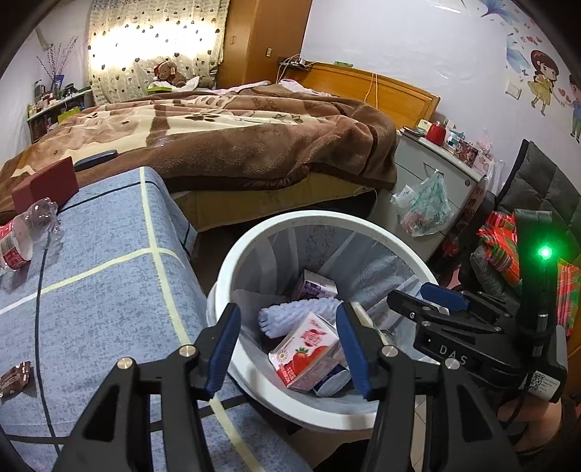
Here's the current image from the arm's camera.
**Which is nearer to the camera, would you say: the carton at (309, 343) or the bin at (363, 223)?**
Should be the carton.

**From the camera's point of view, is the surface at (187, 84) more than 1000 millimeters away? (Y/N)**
Y.

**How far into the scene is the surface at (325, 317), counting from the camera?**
About 24.5 centimeters from the camera.

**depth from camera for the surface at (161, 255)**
About 18.9 centimeters from the camera.

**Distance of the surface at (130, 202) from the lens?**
It's about 23.2 centimeters away.

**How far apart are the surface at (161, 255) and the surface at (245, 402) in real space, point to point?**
About 14.9 centimeters.

